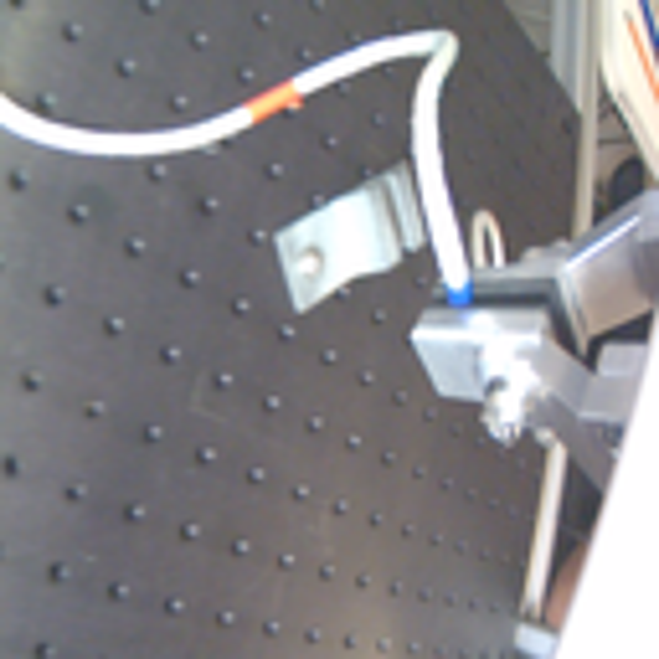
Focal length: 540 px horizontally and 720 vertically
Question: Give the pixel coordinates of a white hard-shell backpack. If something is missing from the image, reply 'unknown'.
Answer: unknown

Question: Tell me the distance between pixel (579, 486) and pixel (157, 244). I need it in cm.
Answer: 69.4cm

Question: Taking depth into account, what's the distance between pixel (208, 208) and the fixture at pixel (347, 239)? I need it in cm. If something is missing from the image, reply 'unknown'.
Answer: 6.6cm

